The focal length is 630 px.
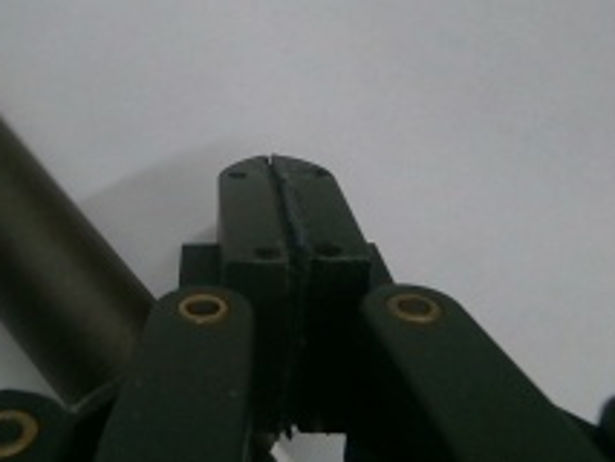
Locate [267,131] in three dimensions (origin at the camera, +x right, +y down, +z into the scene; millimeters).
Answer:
(-8, -20, 123)

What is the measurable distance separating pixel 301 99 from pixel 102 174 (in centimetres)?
4.4

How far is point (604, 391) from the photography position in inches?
5.24

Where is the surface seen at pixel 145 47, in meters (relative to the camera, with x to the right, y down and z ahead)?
(-0.032, -0.036, 0.119)

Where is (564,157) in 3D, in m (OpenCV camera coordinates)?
(0.056, -0.017, 0.150)

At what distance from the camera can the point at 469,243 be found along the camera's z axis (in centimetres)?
13.2

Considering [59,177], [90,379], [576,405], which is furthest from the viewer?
[576,405]

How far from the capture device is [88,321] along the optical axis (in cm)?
7.7

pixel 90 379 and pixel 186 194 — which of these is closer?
pixel 90 379

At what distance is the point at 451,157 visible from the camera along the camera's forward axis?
0.453 ft

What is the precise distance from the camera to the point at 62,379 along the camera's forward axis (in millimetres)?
78

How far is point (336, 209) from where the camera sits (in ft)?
0.292

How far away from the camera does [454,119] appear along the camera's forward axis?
142mm

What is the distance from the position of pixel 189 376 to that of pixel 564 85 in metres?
0.130

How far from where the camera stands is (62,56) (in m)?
0.112

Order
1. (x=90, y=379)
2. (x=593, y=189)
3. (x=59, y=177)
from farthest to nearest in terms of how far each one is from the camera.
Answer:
1. (x=593, y=189)
2. (x=59, y=177)
3. (x=90, y=379)

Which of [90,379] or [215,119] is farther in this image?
[215,119]

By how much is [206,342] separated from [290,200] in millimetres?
30

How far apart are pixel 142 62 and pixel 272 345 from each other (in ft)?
0.218

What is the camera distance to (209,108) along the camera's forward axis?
120mm

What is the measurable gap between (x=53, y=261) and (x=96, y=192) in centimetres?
3.0

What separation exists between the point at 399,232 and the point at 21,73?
7.8cm

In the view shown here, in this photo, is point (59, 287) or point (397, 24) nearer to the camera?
point (59, 287)
